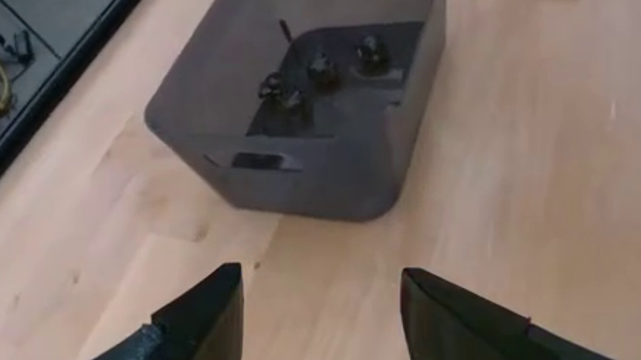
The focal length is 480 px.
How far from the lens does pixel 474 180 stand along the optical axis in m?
0.274

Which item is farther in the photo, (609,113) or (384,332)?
(609,113)

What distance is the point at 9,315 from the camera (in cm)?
31.1

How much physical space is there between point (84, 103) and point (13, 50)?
2.809 metres

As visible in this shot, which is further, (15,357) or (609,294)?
(15,357)

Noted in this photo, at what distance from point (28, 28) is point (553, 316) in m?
3.402

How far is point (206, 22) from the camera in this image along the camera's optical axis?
303 millimetres

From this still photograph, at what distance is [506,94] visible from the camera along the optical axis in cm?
30.6

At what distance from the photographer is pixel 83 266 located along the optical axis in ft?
1.049

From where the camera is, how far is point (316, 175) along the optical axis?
0.788ft

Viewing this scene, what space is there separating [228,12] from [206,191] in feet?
0.403

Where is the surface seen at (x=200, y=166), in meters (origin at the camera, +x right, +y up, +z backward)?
(-0.069, 0.008, -0.269)

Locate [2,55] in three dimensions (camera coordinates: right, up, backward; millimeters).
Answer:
(-1914, 757, -2701)

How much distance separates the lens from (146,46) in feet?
1.581

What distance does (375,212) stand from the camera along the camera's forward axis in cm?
26.9

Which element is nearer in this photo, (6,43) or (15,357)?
(15,357)

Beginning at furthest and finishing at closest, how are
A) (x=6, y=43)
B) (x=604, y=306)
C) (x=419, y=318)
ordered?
(x=6, y=43) → (x=604, y=306) → (x=419, y=318)

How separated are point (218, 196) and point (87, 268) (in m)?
0.107

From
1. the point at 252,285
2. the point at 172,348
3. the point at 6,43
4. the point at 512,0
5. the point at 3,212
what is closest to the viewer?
the point at 172,348

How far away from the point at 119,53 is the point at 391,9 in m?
0.293

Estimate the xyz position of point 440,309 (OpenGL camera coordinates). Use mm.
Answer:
(20, -22, -81)

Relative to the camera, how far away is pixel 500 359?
65 millimetres

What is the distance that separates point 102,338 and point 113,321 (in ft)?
0.041
